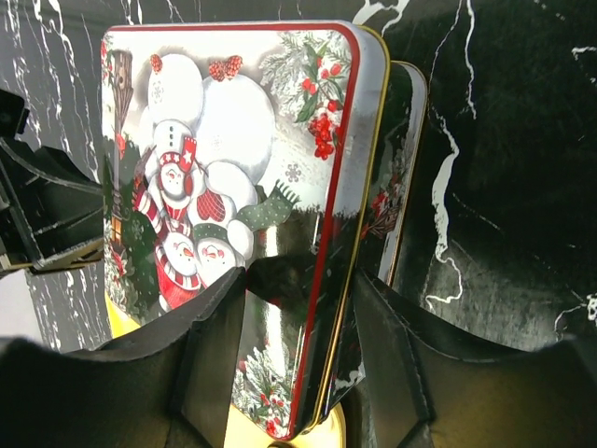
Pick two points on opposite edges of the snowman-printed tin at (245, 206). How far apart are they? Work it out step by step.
True span ≈ 16.7 cm
Edges: (245, 23), (245, 415)
Span in the image = 415 - 23 = 392 px
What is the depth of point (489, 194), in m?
0.149
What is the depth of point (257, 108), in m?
0.135
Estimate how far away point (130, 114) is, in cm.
18.9
